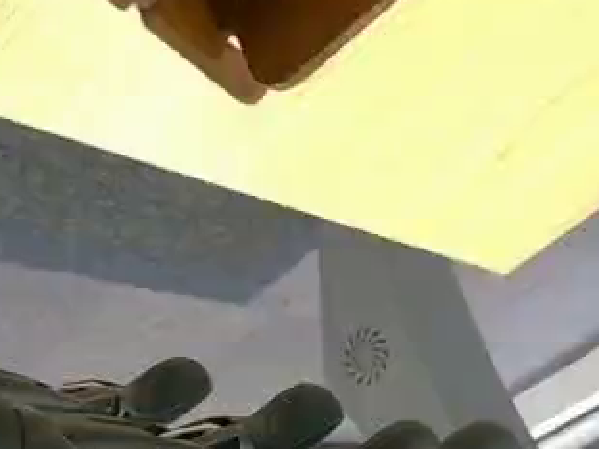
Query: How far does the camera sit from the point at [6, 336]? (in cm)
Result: 205.3 cm.
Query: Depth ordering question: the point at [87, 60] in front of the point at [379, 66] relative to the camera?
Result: Yep.
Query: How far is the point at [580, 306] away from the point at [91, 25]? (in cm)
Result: 296.3 cm.
